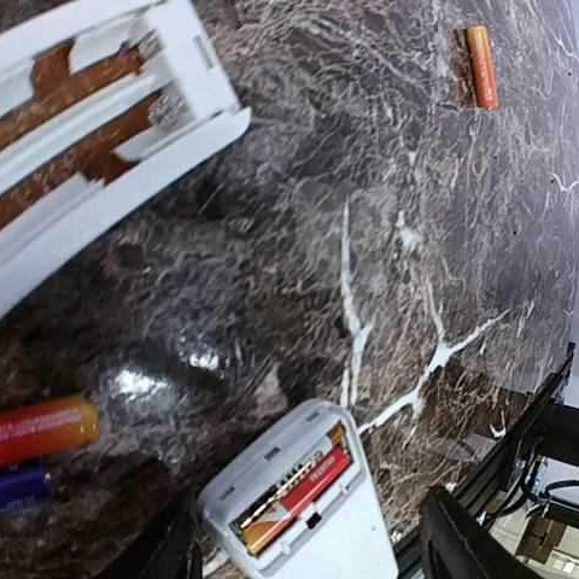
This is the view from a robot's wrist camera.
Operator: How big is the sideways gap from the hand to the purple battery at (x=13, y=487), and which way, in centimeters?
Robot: Left: 5.8 centimeters
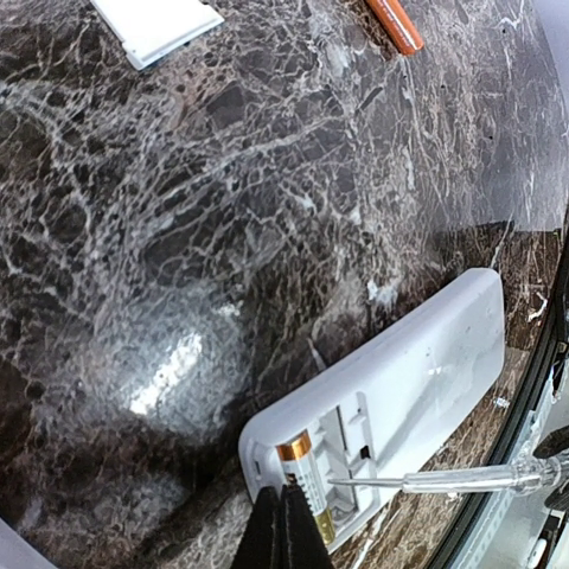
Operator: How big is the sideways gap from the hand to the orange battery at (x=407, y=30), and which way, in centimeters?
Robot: Right: 4.7 centimeters
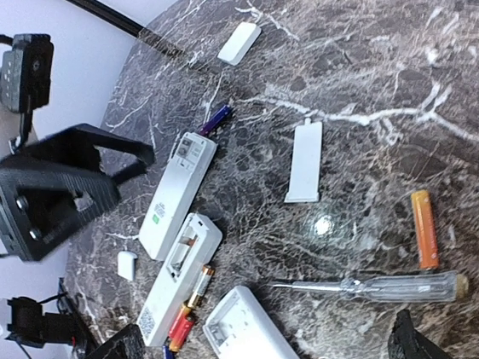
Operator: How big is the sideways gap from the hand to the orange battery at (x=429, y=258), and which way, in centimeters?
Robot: Right: 8.6 centimeters
